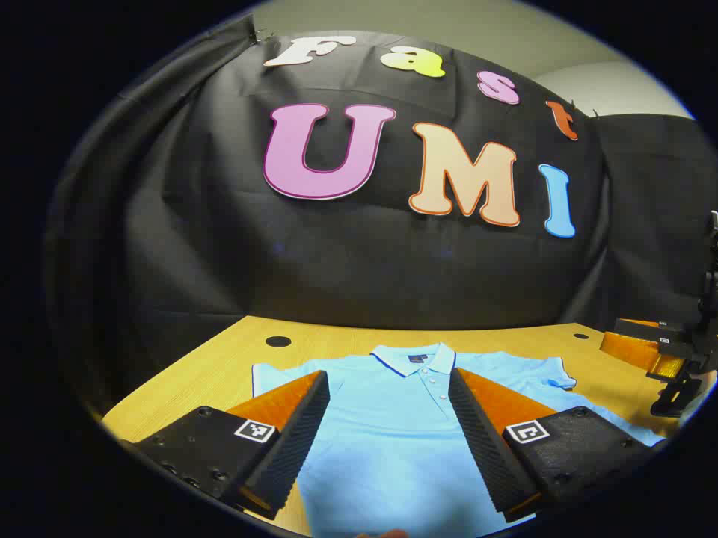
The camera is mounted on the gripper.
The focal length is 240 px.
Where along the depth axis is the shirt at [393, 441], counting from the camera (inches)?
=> Approximately 7.1 inches.
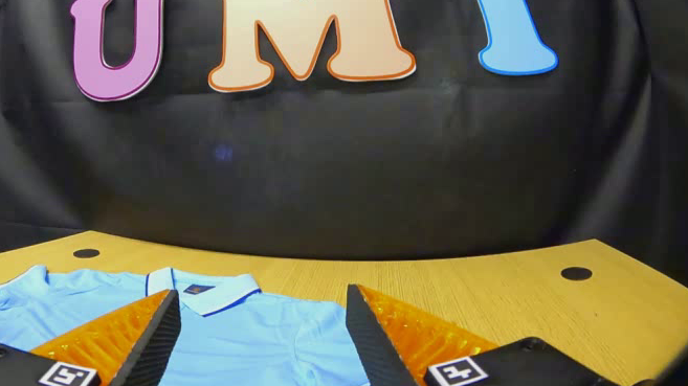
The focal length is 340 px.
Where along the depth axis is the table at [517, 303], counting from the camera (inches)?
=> Approximately 15.2 inches.
